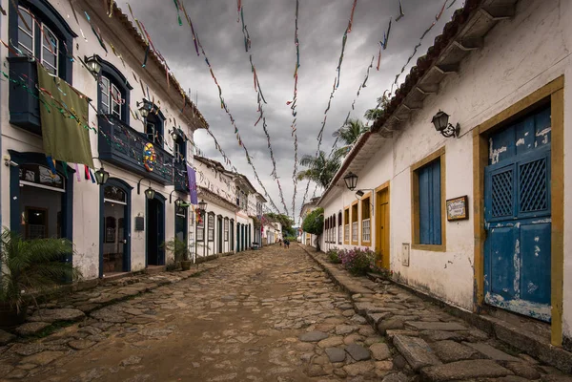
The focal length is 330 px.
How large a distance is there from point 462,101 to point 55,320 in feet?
20.3

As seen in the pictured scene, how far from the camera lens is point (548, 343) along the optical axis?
280 centimetres

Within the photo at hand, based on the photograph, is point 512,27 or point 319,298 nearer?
point 512,27

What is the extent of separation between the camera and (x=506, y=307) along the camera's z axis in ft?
11.7

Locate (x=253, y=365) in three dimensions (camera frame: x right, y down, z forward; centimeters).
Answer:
(-32, 167, 321)

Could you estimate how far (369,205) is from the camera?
34.2 feet

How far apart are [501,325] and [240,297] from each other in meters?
4.65

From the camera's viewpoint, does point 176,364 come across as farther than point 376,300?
No

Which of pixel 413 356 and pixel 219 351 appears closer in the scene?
pixel 413 356

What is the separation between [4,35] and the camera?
5207 millimetres

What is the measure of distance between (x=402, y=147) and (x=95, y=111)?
21.2 feet

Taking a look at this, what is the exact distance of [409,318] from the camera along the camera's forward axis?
4184 millimetres

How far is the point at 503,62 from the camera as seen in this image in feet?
11.9

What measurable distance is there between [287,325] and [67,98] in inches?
218

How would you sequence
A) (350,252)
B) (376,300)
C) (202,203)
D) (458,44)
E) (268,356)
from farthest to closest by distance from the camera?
(202,203) → (350,252) → (376,300) → (458,44) → (268,356)

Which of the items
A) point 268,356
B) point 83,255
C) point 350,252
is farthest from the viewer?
point 350,252

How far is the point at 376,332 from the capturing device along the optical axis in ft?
13.3

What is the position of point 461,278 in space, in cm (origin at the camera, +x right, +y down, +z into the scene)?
(231, 114, 439)

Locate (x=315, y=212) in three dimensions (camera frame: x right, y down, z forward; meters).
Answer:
(2.26, 1.67, 25.97)

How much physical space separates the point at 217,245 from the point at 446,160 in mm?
15612

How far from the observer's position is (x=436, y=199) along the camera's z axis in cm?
557

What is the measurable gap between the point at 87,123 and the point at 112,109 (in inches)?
71.1

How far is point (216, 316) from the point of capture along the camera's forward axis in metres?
5.19
